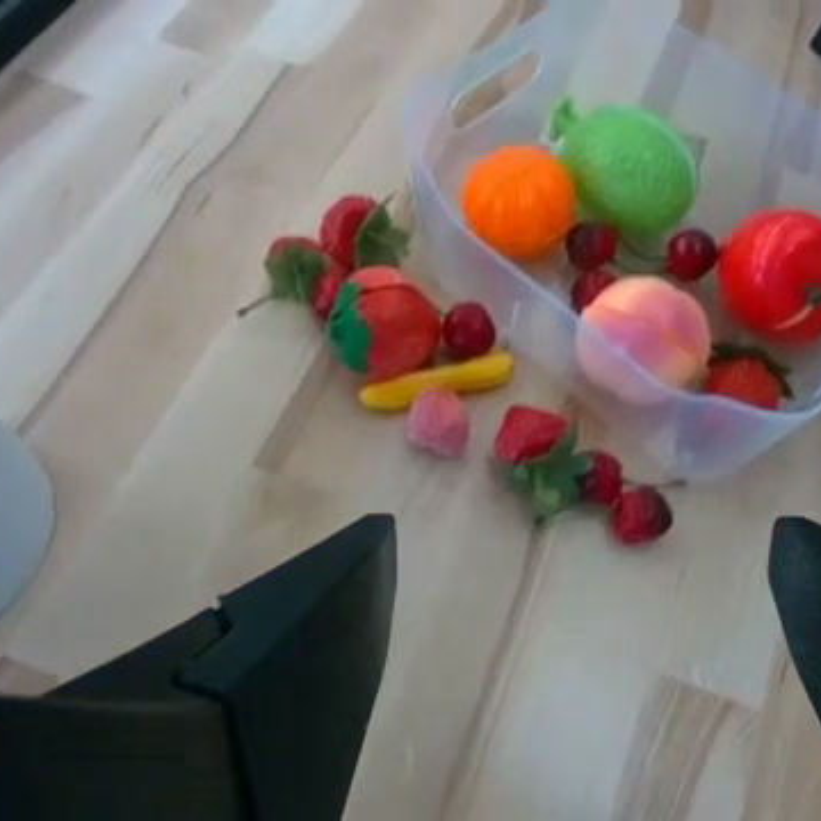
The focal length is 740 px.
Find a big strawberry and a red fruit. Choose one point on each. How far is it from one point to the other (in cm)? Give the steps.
Big strawberry: pixel (384, 329), depth ≈ 29.3 cm
Red fruit: pixel (641, 521), depth ≈ 28.9 cm
Offset in the image plane ≈ 12.6 cm
Depth offset = 29.3 − 28.9 = 0.4 cm
Straight-line distance = √(offset in the image plane² + depth offset²) = √(12.6² + 0.4²) = 12.6 cm
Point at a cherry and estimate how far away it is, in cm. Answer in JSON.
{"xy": [591, 240], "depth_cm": 34.1}
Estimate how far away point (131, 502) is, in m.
0.289
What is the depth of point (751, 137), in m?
0.415
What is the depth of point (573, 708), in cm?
27.0
